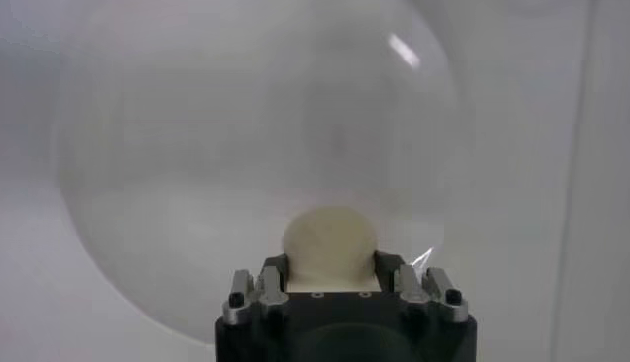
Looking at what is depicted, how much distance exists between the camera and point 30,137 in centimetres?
24.1

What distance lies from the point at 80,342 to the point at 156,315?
6.3cm

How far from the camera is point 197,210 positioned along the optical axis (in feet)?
0.872

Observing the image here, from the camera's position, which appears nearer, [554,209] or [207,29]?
[207,29]

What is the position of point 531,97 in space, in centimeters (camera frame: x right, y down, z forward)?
(21.8, -8.4, 32.8)

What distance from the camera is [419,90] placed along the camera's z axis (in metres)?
0.285

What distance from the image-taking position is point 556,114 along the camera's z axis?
0.335 meters

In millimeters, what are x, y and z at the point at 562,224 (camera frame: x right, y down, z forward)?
(268, 47, 350)

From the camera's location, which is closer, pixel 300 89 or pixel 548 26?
pixel 300 89

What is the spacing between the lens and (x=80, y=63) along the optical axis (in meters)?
0.225

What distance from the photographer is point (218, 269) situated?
27.2 cm

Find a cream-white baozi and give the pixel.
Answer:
(329, 241)

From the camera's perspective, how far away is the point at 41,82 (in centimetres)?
24.0

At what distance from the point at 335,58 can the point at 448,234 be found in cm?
19.7

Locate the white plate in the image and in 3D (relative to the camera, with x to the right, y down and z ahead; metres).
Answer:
[197,146], at (-0.093, -0.027, 0.261)

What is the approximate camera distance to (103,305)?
0.259 meters

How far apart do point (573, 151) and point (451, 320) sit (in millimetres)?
307

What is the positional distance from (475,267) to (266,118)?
25.5 cm

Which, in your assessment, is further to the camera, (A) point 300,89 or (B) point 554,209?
(B) point 554,209
